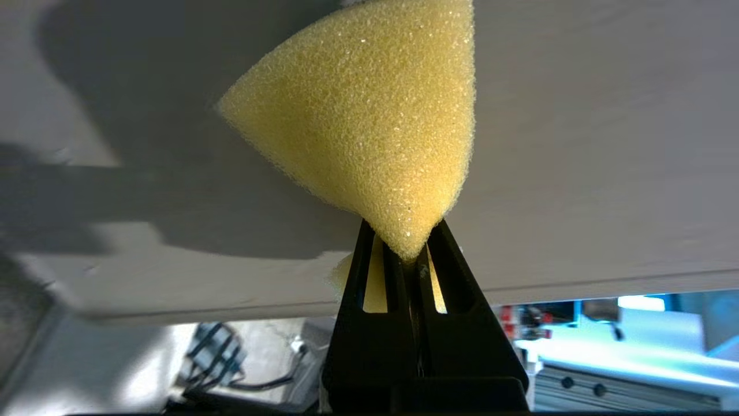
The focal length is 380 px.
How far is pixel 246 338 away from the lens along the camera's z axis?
3.518ft

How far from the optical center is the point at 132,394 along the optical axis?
0.265 m

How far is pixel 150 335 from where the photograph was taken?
28.3 centimetres
